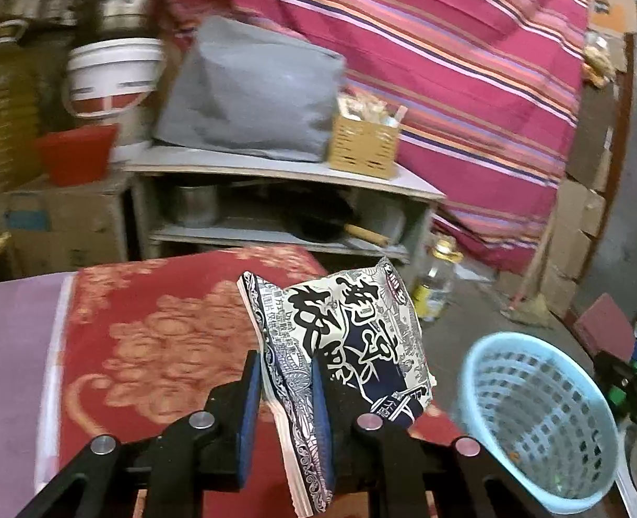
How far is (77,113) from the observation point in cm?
64.3

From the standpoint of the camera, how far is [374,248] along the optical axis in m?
0.856

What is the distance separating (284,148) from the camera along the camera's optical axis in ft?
2.481

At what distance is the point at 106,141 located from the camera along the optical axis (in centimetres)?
59.2

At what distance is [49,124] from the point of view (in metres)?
0.654

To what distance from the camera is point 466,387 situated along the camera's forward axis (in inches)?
10.38

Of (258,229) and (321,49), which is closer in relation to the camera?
(321,49)

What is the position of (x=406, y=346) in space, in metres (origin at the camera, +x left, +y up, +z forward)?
(-0.043, -0.042, 0.148)

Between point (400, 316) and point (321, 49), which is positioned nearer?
point (400, 316)

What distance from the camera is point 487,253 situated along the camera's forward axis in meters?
1.368

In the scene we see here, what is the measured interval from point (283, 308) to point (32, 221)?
29.39 inches

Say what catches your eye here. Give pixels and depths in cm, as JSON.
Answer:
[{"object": "red cloth", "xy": [158, 346], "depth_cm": 27.4}, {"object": "low grey cabinet", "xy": [284, 195], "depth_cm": 97.3}, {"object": "striped pink sheet", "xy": [432, 58], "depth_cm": 91.3}]

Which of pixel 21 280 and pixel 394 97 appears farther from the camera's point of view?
pixel 394 97

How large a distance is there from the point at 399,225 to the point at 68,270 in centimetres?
83.9

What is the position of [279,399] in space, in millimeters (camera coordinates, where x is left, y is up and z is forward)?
(13, -48, 103)

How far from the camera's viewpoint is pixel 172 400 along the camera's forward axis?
0.227m

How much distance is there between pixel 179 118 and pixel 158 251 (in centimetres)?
37.5

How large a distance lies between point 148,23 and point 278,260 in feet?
2.647
